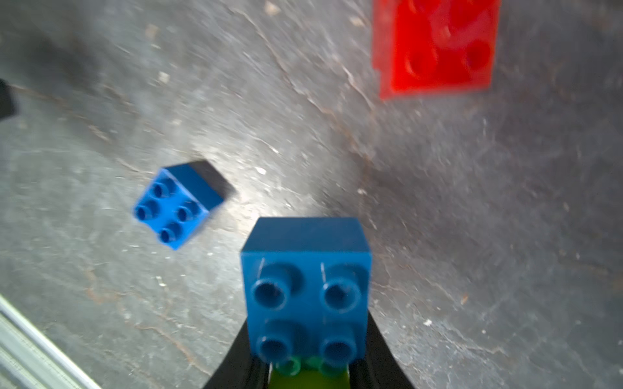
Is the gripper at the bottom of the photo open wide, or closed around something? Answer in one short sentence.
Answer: The gripper is closed around something.
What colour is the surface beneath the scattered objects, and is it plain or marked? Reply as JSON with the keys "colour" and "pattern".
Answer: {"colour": "grey", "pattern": "marked"}
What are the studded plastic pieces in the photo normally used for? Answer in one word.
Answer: Building
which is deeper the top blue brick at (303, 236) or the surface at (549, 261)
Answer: surface at (549, 261)
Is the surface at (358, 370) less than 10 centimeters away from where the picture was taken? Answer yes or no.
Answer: Yes.
